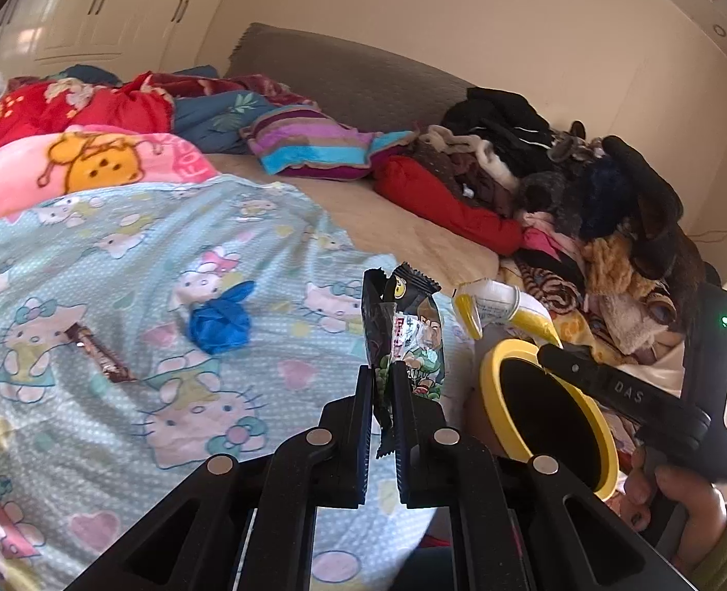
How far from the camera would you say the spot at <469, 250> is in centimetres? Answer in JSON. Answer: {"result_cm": 85.0}
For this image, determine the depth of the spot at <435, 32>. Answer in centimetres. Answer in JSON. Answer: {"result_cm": 136.1}
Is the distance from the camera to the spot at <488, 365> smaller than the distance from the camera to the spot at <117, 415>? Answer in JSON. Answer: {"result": false}
